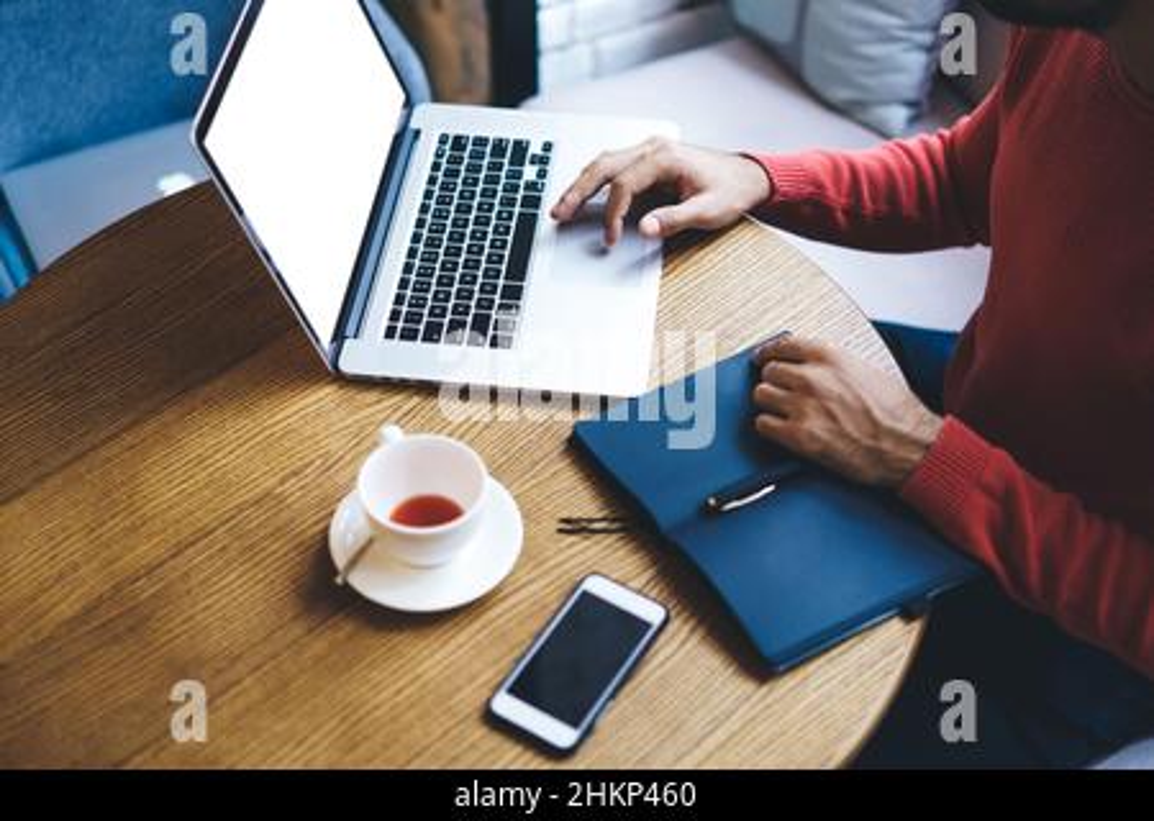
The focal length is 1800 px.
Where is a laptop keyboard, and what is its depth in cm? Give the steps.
Pixel: (473, 242)
Edges: (442, 342), (506, 139)
Size in pixels = sqrt((506 - 442)^2 + (342 - 139)^2) = 213 px
Real size ≈ 17.3 cm
Distance from the camera = focal length * real size / size in pixels = 1800 * 17.3 / 213 = 146.2 cm
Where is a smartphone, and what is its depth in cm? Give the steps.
Pixel: (578, 663)
Edges: (521, 732), (637, 593)
Size in pixels = sqrt((637 - 521)^2 + (732 - 593)^2) = 181 px
Real size ≈ 12.2 cm
Distance from the camera = focal length * real size / size in pixels = 1800 * 12.2 / 181 = 121.3 cm
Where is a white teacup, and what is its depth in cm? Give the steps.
Pixel: (419, 481)
Edges: (396, 427), (442, 565)
Size in pixels = sqrt((442 - 396)^2 + (565 - 427)^2) = 145 px
Real size ≈ 10.2 cm
Distance from the camera = focal length * real size / size in pixels = 1800 * 10.2 / 145 = 126.6 cm
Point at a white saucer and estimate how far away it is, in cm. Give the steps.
Pixel: (434, 581)
Edges: (337, 565), (519, 552)
Size in pixels = sqrt((519 - 337)^2 + (565 - 552)^2) = 182 px
Real size ≈ 12.8 cm
Distance from the camera = focal length * real size / size in pixels = 1800 * 12.8 / 182 = 126.6 cm
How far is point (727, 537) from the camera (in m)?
1.270
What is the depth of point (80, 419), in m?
1.380
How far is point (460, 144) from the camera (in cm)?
155.1
